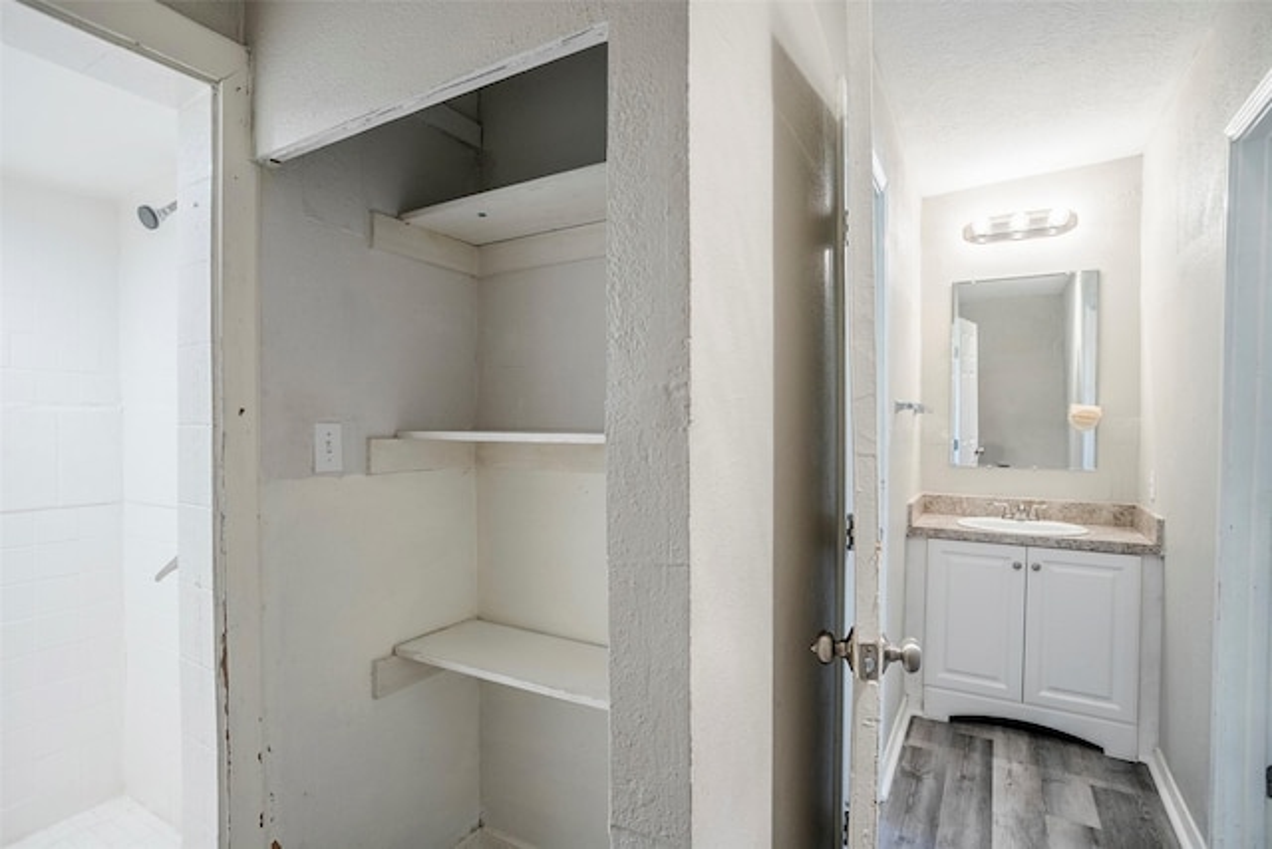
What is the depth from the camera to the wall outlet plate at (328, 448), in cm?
146.7
